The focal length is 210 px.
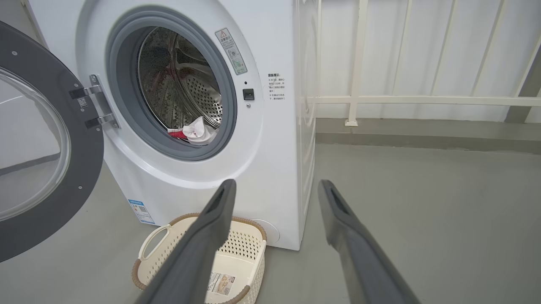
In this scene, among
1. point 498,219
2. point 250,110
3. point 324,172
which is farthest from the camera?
point 324,172

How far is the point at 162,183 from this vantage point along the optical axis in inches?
24.42

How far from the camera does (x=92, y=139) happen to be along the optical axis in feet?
1.709

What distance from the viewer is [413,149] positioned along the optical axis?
3.718 ft

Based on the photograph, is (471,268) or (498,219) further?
(498,219)

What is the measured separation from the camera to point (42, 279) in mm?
641

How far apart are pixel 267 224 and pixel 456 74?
129.9cm

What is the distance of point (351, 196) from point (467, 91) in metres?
0.947

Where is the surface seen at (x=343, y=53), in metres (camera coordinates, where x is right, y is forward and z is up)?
(0.438, 1.202, 0.680)

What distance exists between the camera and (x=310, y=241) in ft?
2.229

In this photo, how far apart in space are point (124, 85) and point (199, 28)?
0.283 meters

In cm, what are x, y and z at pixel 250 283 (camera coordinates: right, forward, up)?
(-3.8, 42.0, -23.3)

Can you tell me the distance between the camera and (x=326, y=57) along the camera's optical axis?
124.0cm

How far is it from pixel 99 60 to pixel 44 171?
28.4 centimetres

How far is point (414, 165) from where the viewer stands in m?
1.001

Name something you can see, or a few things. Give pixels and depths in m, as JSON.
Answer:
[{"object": "washing machine", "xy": [274, 169], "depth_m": 0.482}, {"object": "pale railing", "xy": [422, 99], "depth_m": 1.154}, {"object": "cream basket", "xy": [148, 270], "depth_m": 0.517}]

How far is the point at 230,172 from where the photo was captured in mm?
545

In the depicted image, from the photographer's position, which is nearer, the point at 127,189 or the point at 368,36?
the point at 127,189
